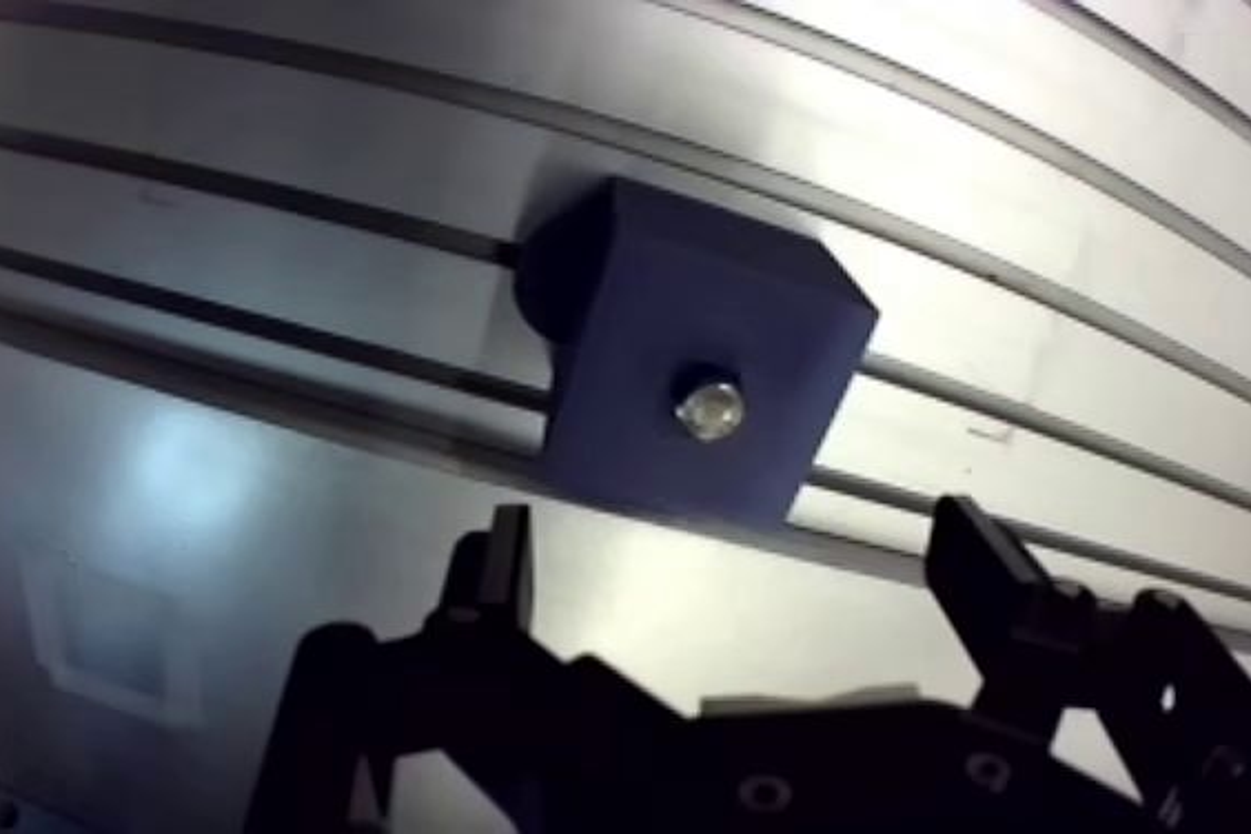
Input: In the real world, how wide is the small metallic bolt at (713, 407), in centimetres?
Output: 1.7 centimetres, roughly.
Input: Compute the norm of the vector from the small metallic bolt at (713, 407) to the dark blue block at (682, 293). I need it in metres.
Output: Estimated: 0.031 metres.
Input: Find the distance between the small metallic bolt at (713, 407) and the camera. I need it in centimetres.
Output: Somewhere near 22.2 centimetres.
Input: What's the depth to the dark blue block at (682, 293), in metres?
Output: The dark blue block at (682, 293) sits about 0.213 metres away.
